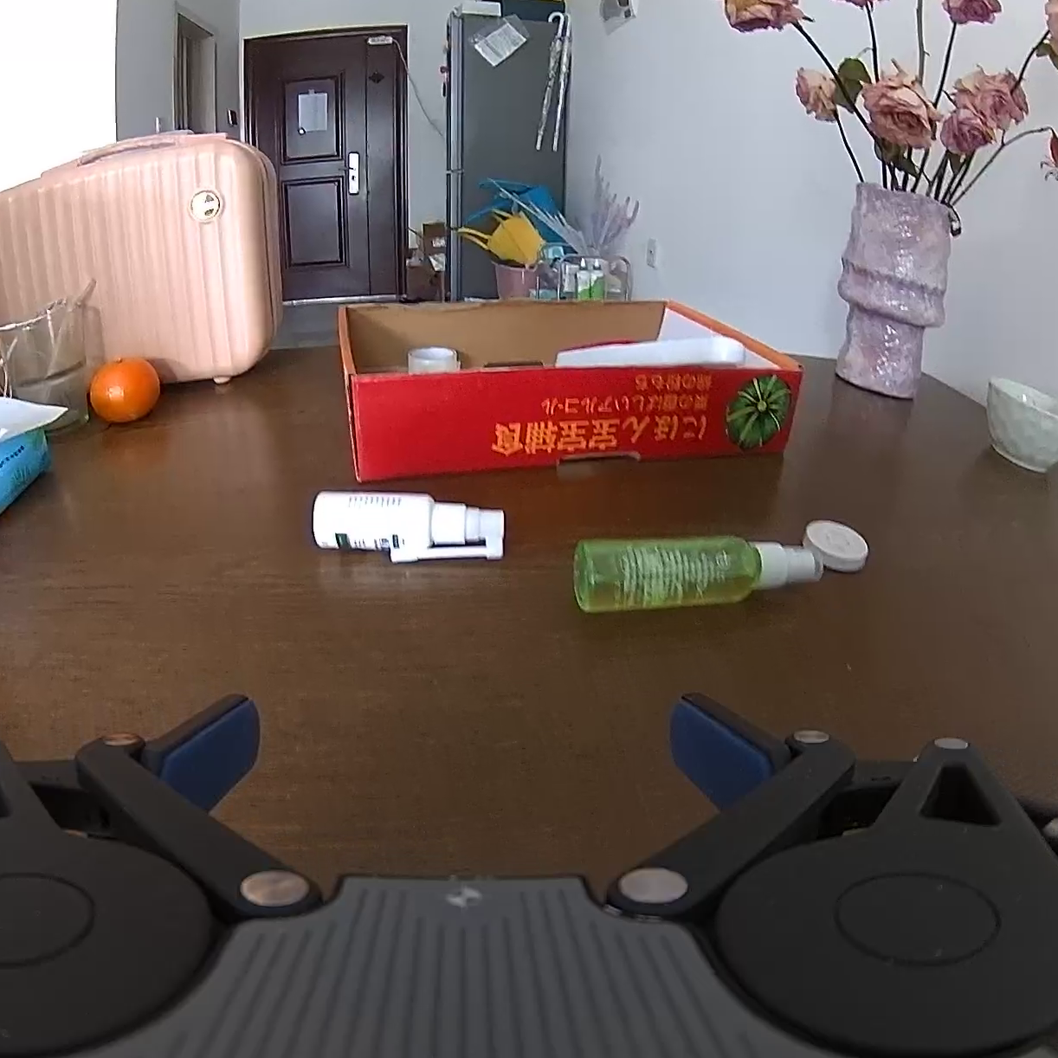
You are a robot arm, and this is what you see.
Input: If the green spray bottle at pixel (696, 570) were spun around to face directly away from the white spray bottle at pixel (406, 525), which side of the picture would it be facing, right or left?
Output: right
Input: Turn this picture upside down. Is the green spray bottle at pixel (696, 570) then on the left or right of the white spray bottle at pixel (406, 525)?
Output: left
